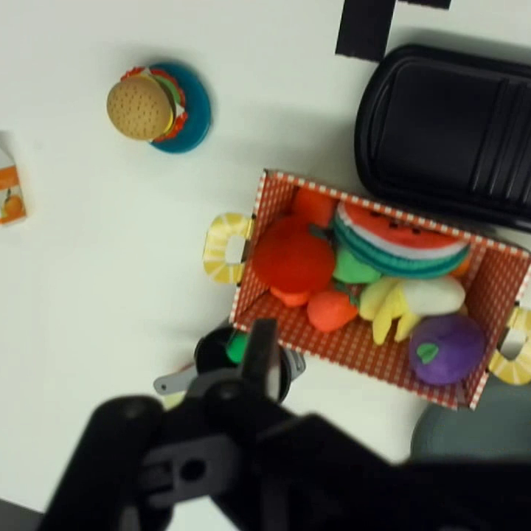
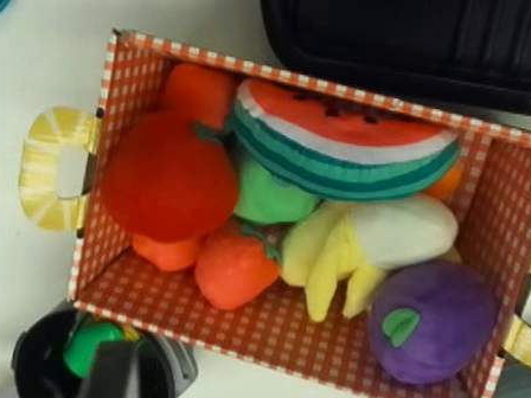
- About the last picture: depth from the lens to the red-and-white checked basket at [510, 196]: 519 mm
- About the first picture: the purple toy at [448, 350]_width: 77 mm
